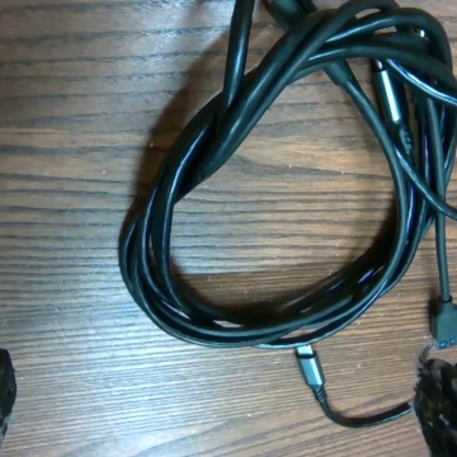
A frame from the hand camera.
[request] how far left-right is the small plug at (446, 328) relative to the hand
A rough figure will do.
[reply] About 12 cm to the right, I think.
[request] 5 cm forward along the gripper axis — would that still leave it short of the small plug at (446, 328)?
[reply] Yes
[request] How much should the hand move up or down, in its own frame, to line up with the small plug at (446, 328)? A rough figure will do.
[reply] You'd move 8 cm down.
